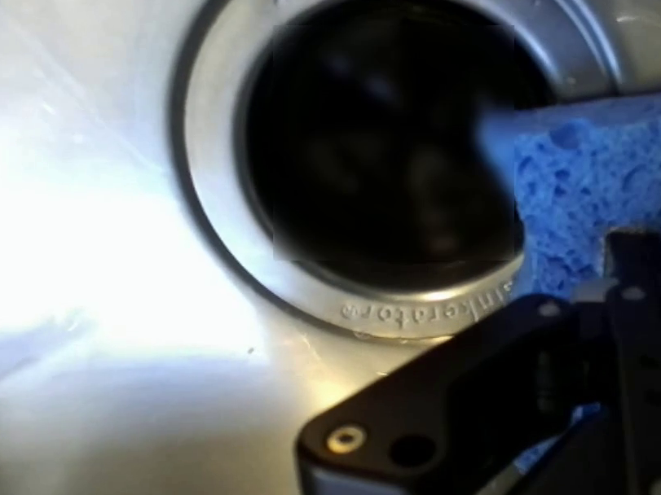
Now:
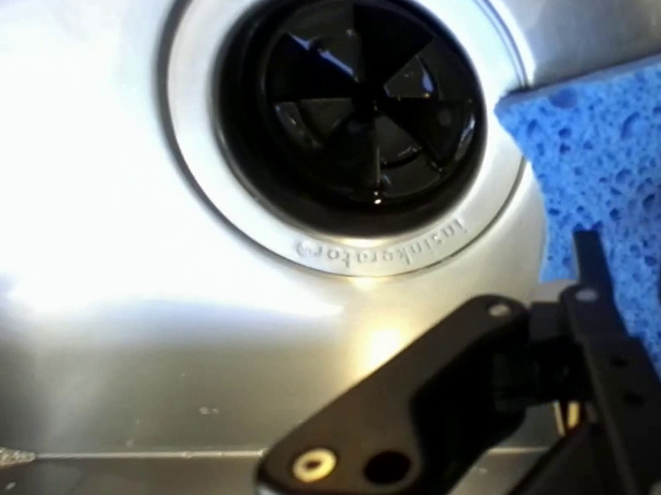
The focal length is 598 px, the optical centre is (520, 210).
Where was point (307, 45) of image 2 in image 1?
[348, 69]
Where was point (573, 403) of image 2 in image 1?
on the gripper
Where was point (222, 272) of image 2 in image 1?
[248, 345]
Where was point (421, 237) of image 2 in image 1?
[488, 290]
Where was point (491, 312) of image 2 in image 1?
on the gripper
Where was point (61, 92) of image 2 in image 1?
[50, 137]
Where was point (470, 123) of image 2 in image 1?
hidden
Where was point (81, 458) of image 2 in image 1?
out of view
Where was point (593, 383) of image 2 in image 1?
on the gripper
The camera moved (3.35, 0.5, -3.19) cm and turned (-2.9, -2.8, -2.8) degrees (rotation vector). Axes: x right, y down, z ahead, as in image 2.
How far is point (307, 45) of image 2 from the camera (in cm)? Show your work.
In image 1: (348, 69)
Lens distortion: small
With the camera's turn undone = (348, 69) rotated by (2.9, 2.8, 2.8) degrees = (385, 31)
Disparity in x = 385 - 307 = 78 px
Pixels from centre = 385 - 520 = -135 px
Depth = (focal length * move right - pixels from centre * move ahead) / disparity = (598 * 3.35 - (-135) * (-3.19)) / 78 = (2003.3 - 430.65) / 78 = 1572.65 / 78 = 20.2 cm
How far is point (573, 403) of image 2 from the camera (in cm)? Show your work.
In image 1: it moves with the camera, so can't triangulate
Depth by eye: about 10.8 cm
